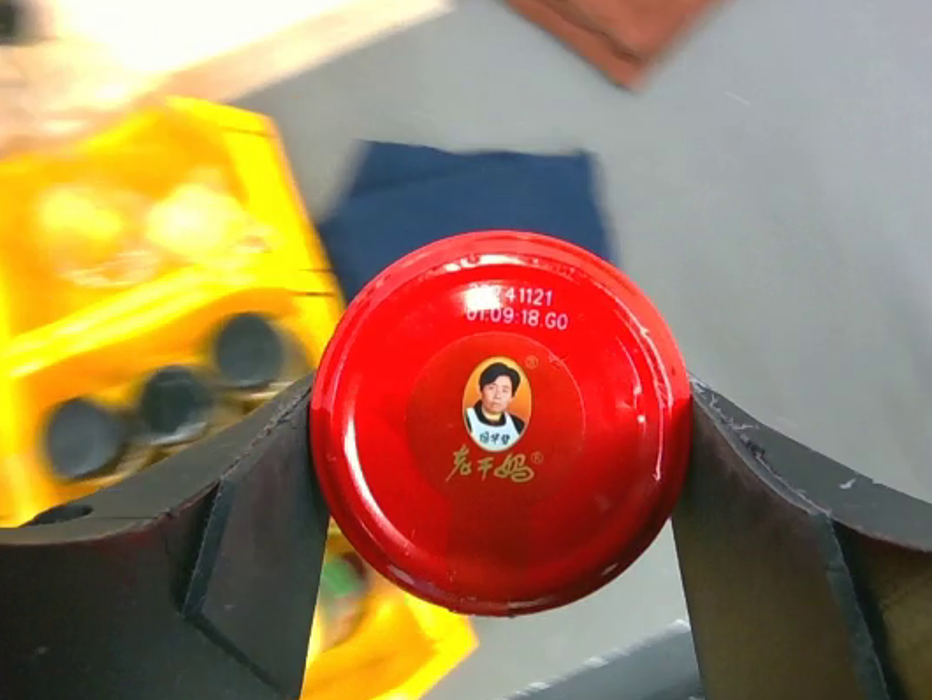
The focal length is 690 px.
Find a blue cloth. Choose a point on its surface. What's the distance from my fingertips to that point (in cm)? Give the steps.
Where the fingertips would meet: at (502, 385), depth ≈ 14.9 cm
Blue cloth: at (412, 197), depth ≈ 45.7 cm
Ahead = object depth - fingertip depth = 45.7 - 14.9 = 30.8 cm
Right of the fingertips ≈ -5.8 cm
Down from the fingertips ≈ -8.5 cm
Straight-line distance = √(ahead² + right² + down²) = √(30.8² + (-5.8)² + (-8.5)²) = 32.5 cm
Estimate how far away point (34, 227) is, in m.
0.413
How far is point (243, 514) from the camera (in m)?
0.091
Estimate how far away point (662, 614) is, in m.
0.423
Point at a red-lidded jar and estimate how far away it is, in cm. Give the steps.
Position in the image: (502, 414)
Edge pixels: (501, 233), (501, 614)
Size in pixels = 614 - 233 = 381 px
True size ≈ 6.4 cm
Distance from the camera = focal length · true size / size in pixels = 690 · 6.4 / 381 = 11.6 cm
